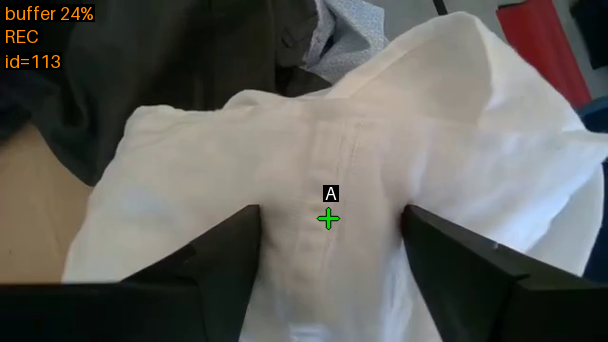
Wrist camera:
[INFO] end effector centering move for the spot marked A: 2mm to the left and 6mm up.
